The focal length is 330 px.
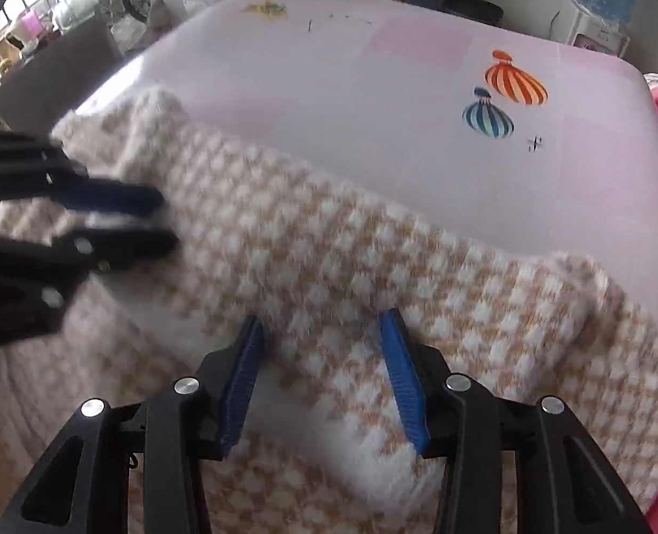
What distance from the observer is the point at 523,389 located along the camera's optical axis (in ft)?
0.332

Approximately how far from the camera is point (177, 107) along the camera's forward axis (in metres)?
0.175

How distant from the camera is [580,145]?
0.187 meters

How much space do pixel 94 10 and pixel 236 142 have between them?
53.51 inches

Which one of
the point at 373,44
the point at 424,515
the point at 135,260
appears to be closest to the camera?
the point at 424,515

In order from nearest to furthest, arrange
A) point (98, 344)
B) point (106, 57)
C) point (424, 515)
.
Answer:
point (424, 515)
point (98, 344)
point (106, 57)

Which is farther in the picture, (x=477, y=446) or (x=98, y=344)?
(x=98, y=344)

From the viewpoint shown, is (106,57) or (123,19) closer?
(106,57)

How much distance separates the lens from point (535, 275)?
0.117 m

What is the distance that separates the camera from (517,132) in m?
0.203

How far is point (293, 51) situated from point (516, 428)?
32.2 cm

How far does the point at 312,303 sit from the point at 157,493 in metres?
0.089

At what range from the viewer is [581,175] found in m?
0.177

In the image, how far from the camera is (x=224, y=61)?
262 mm

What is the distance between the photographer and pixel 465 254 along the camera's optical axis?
0.416 feet

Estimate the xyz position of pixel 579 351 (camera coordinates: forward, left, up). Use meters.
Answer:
(0.105, -0.104, -0.037)

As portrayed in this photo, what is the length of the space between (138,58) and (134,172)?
26.9cm

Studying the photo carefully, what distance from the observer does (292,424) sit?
0.361ft

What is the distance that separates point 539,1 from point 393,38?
1370 millimetres

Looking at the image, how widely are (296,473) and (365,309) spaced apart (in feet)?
0.222

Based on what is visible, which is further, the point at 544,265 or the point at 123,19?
the point at 123,19

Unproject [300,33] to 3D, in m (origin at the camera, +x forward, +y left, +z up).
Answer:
(0.277, 0.028, 0.239)

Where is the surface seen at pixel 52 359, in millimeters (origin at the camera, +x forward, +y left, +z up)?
(119, 140, -51)
